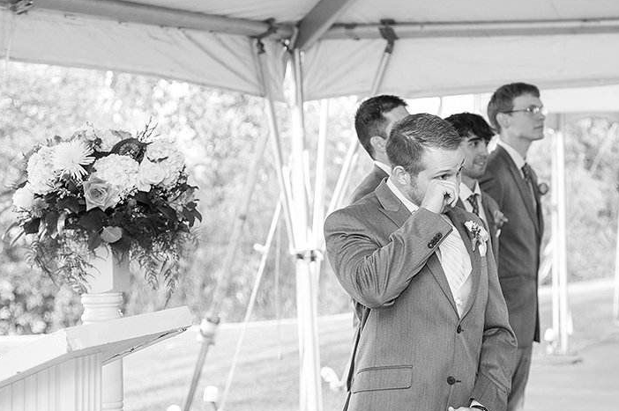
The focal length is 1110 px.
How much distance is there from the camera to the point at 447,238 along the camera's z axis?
332 cm

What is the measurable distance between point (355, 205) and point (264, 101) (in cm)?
359

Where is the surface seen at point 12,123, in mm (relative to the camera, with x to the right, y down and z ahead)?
(-3907, -1080, 14729)

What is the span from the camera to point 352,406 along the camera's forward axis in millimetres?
3327

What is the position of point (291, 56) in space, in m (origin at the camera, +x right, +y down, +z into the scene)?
(-0.11, -0.91, 6.83)

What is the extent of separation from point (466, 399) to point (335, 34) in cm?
384

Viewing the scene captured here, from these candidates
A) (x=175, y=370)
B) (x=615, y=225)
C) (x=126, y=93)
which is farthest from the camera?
(x=615, y=225)

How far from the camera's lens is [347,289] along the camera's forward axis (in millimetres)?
3255

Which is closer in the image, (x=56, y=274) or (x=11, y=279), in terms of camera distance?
(x=56, y=274)

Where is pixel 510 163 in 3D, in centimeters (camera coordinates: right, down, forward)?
(101, -21, 556)

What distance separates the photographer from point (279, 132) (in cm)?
744

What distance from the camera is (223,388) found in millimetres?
11982

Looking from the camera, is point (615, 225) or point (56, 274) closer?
point (56, 274)

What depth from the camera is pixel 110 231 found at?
402 centimetres

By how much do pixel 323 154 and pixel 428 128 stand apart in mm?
4963

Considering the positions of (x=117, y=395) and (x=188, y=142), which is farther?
(x=188, y=142)

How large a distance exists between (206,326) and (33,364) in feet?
18.5

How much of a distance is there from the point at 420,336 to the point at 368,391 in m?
0.23

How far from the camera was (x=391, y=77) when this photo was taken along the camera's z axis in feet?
21.9

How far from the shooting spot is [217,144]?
1778 cm

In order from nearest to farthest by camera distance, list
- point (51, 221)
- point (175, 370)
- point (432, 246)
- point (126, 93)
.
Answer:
point (432, 246)
point (51, 221)
point (175, 370)
point (126, 93)

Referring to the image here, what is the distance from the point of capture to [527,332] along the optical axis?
5.45 m

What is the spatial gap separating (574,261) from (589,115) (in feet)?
49.5
